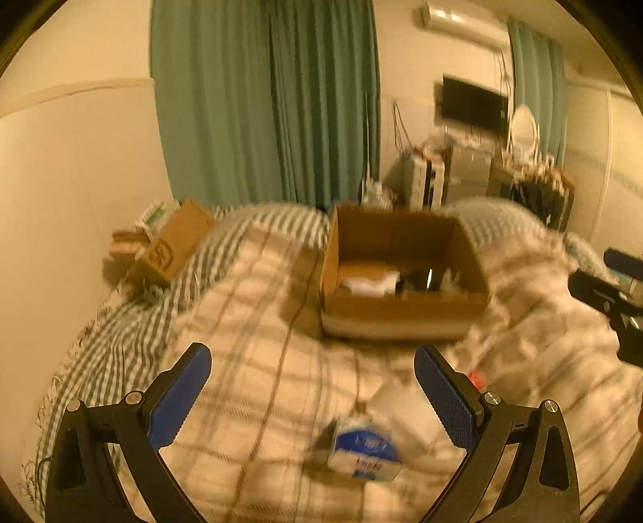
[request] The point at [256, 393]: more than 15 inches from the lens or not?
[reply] no
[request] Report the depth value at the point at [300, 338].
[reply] That's 11.4 inches.
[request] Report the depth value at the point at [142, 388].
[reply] 11.2 inches or so.
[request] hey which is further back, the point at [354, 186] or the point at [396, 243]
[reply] It's the point at [354, 186].
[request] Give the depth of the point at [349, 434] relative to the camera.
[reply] Approximately 6.2 inches.
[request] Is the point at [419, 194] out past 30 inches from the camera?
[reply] yes
